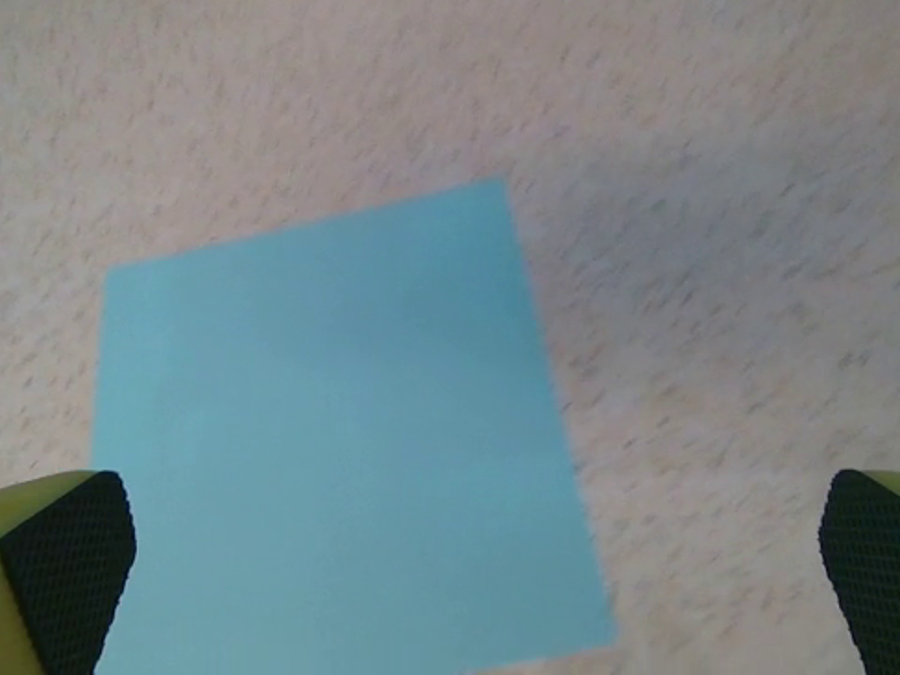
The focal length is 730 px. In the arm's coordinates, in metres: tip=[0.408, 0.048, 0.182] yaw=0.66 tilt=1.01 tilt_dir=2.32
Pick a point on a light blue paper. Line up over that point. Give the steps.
Light blue paper: pixel (333, 433)
Going straight down, the gripper lands at: (546, 609)
Offset right in the image ≈ -0.079 m
Offset up in the image ≈ 0.063 m
Image right, in the arm's axes = (cos(yaw), sin(yaw)) = (cos(0.66), sin(0.66)) = (0.790, 0.613)
Image up, in the arm's axes = (-sin(yaw), cos(yaw)) = (-0.613, 0.790)
Move = offset right × image right + offset up × image up = -0.079 × (0.790, 0.613) + 0.063 × (-0.613, 0.790) = (-0.101, 0.001) m
Goal = tip + move = (0.408, 0.048) + (-0.101, 0.001) = (0.307, 0.049) m
Length of the move = √((-0.101)² + 0.001²) = 0.101 m
Lined up before the move (within 0.02 m)? 0.101 ≥ 0.02, so no
